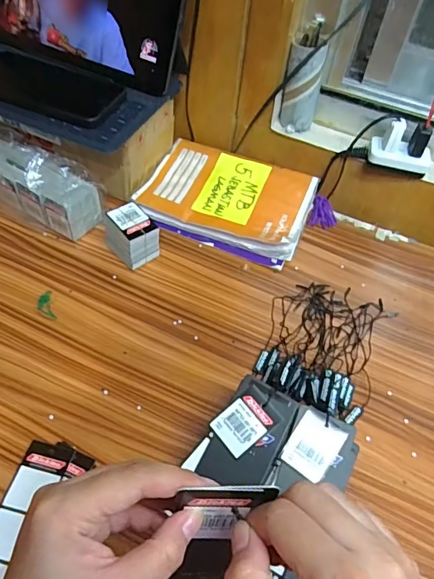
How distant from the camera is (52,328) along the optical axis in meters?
0.457

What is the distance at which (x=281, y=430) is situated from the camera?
364mm

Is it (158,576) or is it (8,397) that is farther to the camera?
(8,397)

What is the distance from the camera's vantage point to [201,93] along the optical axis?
0.592 meters

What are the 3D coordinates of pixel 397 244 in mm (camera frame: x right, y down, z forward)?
(228, -57, 573)

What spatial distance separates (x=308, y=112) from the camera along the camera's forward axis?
1.856 feet

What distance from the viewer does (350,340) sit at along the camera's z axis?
0.477 metres

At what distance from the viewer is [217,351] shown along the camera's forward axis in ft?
1.498

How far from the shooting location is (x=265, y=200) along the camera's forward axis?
577 millimetres

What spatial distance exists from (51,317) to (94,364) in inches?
2.87

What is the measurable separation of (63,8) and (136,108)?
0.479 feet

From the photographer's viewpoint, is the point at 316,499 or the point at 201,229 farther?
the point at 201,229

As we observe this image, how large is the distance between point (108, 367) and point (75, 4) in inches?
16.27

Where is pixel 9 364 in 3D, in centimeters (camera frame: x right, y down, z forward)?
(-19.6, 7.1, 43.0)

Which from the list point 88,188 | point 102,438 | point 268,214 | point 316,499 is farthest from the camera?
point 268,214

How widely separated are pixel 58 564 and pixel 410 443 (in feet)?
1.087

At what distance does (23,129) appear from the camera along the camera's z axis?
557 millimetres

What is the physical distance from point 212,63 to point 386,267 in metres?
0.327

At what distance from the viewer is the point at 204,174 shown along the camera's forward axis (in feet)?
1.965

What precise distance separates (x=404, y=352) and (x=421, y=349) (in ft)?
0.065

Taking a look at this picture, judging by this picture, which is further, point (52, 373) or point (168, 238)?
point (168, 238)

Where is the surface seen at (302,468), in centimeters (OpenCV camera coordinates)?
(6.6, 13.9, 35.2)

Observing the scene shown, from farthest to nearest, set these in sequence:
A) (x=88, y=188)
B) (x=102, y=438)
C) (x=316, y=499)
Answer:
1. (x=88, y=188)
2. (x=102, y=438)
3. (x=316, y=499)
